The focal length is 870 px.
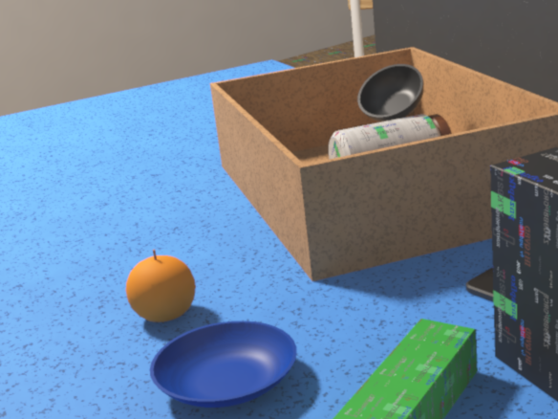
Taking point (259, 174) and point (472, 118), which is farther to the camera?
point (472, 118)

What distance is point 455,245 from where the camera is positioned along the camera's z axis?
89.6cm

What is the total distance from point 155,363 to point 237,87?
55.9cm

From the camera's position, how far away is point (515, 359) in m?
0.673

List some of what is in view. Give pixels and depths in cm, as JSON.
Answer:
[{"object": "bowl", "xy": [392, 93], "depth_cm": 112.9}]

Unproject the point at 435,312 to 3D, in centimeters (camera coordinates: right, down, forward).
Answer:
(14.0, 9.2, 77.8)

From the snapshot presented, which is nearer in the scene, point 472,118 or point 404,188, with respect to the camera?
point 404,188

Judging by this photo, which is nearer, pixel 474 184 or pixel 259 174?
pixel 474 184

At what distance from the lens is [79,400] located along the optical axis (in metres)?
0.713

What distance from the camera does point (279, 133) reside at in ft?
4.014

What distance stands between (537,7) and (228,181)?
63.3cm

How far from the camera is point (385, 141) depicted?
1.033 meters

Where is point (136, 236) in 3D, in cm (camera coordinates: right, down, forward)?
(-16.7, 3.2, 102.1)

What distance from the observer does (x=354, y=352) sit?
0.732 m

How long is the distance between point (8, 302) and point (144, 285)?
0.630ft

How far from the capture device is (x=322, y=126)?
1.239m

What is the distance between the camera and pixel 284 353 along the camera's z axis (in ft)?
2.345

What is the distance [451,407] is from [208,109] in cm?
96.5
